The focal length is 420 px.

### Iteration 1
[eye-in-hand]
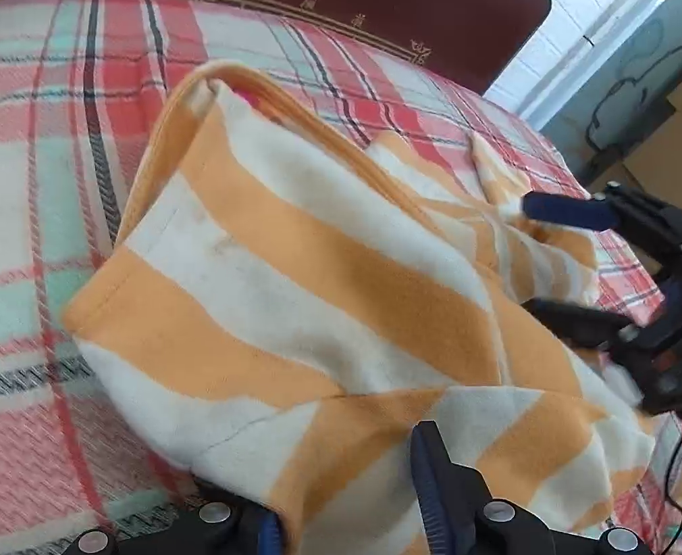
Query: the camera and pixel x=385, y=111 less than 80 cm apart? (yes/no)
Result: yes
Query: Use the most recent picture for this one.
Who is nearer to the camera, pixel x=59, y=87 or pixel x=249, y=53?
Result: pixel x=59, y=87
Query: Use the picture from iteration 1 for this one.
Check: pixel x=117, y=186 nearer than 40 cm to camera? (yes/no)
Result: yes

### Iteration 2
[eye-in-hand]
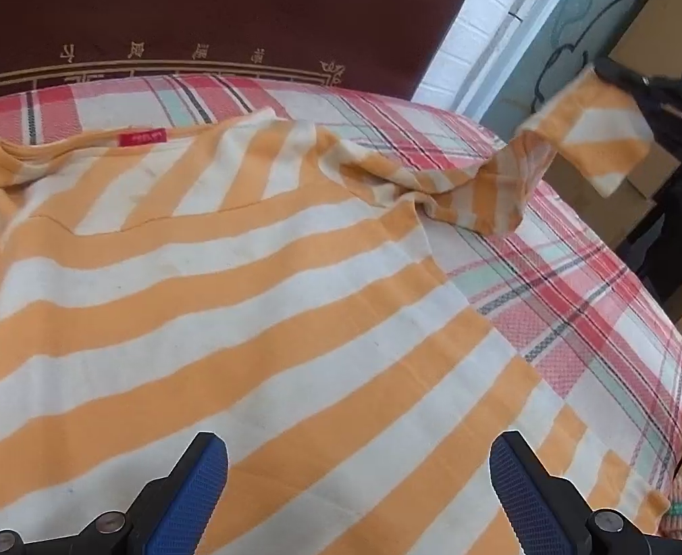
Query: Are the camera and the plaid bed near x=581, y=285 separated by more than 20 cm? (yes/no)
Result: yes
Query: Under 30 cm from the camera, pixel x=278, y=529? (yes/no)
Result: yes
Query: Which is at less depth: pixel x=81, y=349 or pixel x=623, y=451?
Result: pixel x=81, y=349
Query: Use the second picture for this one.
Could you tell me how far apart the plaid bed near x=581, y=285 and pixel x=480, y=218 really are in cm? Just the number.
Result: 16.6
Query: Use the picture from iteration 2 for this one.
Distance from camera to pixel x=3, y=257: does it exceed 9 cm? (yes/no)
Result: yes

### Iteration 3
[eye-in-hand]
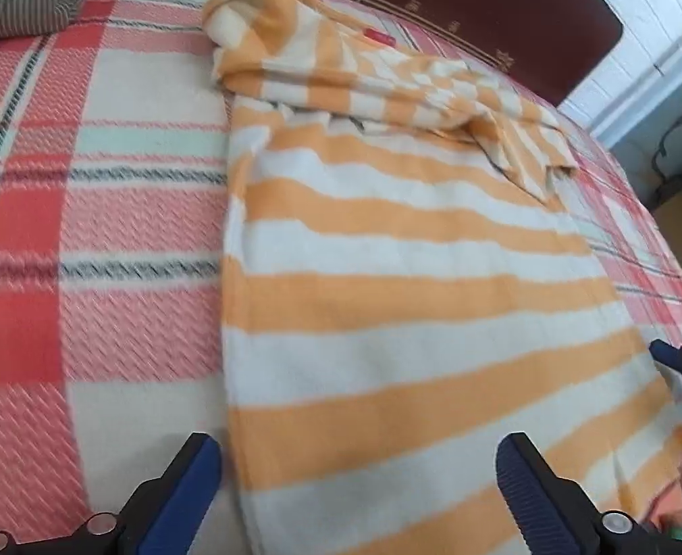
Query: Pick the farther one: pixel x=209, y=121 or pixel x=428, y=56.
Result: pixel x=428, y=56
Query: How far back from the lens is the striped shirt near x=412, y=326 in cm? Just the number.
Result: 16.9
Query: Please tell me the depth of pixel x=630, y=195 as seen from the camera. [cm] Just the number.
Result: 61.0

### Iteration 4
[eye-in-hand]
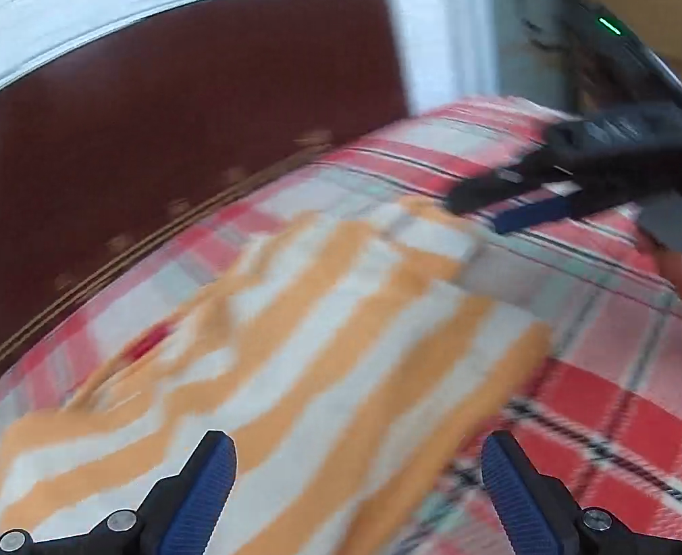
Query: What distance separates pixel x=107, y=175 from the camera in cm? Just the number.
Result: 34.8
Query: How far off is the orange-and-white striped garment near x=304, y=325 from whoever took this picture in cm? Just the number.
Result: 22.5

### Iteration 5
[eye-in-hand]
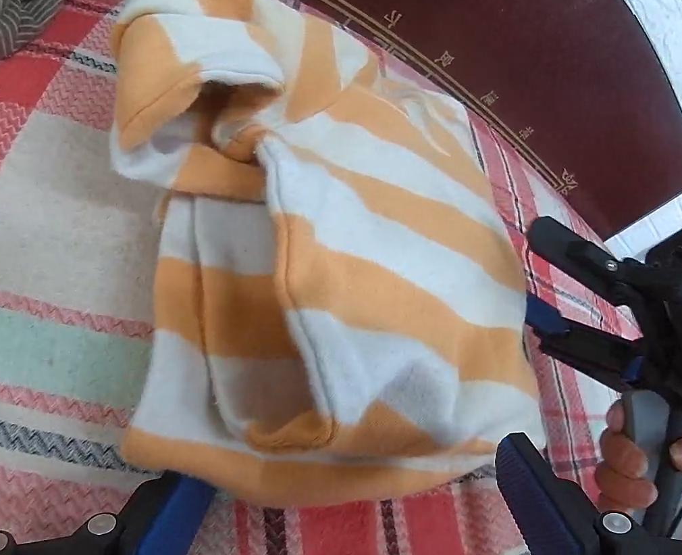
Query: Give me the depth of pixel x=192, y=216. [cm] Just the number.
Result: 10.8
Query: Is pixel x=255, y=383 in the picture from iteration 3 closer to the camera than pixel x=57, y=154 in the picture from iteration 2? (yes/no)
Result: yes
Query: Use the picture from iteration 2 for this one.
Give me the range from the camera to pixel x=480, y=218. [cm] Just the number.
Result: 36.4
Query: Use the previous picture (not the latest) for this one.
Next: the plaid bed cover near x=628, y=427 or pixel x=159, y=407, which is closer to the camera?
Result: plaid bed cover near x=628, y=427
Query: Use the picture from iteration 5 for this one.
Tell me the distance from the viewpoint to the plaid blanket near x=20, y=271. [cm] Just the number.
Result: 9.8
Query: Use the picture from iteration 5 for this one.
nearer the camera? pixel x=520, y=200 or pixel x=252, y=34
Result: pixel x=252, y=34
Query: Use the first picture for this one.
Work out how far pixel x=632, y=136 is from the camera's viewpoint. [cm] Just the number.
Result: 102.8
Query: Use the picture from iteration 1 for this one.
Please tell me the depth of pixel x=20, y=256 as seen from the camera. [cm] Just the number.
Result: 12.2
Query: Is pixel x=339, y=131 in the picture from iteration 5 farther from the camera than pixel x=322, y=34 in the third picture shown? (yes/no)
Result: no
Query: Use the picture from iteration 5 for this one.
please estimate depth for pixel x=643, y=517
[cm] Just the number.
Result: 14.7
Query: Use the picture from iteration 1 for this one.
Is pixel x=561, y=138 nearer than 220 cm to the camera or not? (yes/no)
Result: yes
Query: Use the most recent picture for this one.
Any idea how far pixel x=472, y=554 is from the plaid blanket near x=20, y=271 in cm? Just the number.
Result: 20.2
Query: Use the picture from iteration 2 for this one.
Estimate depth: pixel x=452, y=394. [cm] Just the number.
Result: 21.8
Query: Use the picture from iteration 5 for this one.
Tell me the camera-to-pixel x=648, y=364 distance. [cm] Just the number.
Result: 16.8
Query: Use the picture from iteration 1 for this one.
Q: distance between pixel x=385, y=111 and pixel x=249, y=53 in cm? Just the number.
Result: 13.2
